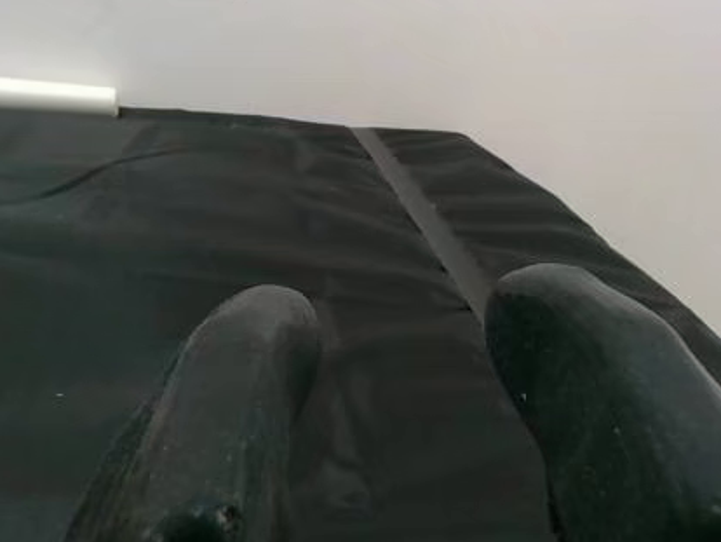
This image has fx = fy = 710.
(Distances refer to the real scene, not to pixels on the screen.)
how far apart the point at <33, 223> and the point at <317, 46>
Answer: 28.5 centimeters
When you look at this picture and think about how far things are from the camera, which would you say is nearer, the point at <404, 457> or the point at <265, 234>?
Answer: the point at <404, 457>
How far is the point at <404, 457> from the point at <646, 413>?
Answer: 14.7 centimeters
